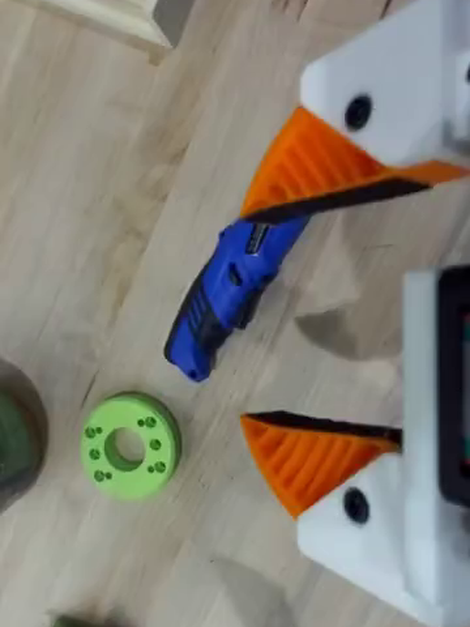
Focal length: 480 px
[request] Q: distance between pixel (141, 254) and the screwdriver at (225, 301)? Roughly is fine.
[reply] 10 centimeters.
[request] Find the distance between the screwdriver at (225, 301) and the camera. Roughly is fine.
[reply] 36 centimeters.
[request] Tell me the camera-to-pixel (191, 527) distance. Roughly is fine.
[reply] 41 centimeters.
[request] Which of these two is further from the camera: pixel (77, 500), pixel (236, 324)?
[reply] Pixel (77, 500).
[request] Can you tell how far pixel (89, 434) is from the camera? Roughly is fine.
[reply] 41 centimeters.
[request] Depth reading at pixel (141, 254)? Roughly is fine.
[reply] 41 centimeters.
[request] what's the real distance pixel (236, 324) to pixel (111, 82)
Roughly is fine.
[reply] 24 centimeters.
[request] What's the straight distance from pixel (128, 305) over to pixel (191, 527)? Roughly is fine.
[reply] 20 centimeters.
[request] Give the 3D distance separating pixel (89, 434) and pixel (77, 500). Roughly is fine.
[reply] 8 centimeters.
